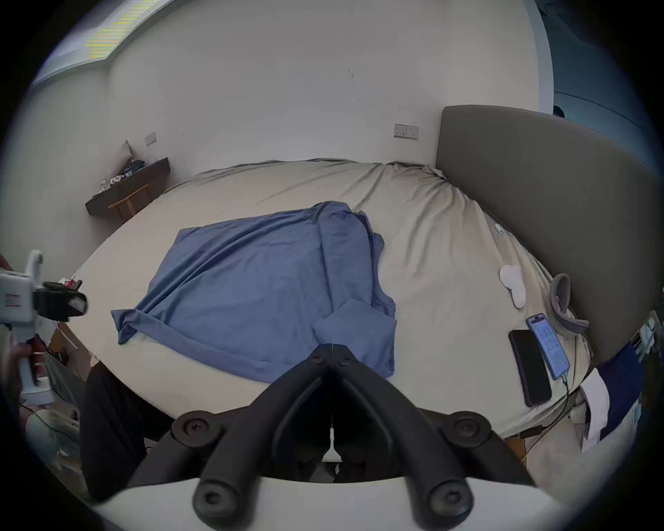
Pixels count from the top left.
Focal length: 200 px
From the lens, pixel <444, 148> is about 40.2 in away.
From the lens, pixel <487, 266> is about 16.5 in away.
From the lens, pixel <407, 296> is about 14.1 in away.
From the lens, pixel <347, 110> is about 41.5 in away.
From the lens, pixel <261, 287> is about 14.7 in away.
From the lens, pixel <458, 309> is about 12.8 in away.
